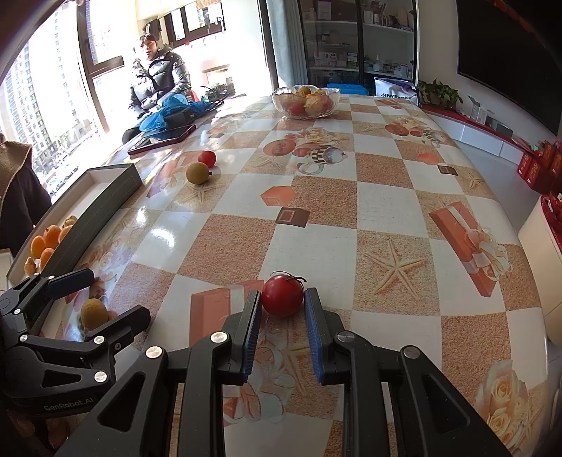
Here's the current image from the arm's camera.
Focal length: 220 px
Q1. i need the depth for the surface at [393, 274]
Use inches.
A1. Maybe 5.2 inches.

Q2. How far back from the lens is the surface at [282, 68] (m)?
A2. Roughly 1.142 metres from the viewpoint.

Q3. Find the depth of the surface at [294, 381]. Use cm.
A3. 9.7 centimetres.

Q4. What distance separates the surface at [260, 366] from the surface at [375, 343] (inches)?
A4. Around 2.6 inches, point to point.

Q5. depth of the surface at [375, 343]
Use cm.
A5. The depth is 10.5 centimetres.

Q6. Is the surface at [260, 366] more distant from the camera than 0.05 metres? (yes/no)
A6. Yes.

